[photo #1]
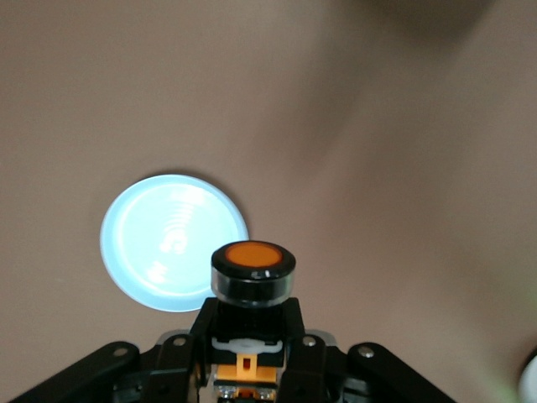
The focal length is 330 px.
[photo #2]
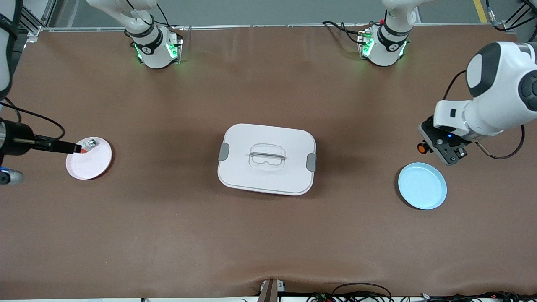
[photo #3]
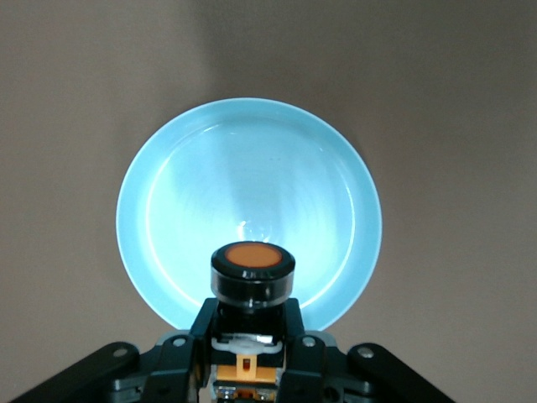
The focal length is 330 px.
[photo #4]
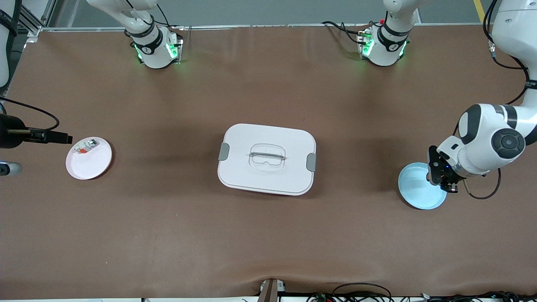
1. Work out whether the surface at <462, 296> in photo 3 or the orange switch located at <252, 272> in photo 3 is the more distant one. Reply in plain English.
The surface at <462, 296> in photo 3.
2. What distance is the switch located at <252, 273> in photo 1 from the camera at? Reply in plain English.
Approximately 12.7 centimetres.
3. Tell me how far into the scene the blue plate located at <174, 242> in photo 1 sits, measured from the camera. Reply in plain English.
Close to 42.5 centimetres.
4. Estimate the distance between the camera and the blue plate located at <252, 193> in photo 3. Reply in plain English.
Its depth is about 23.7 centimetres.
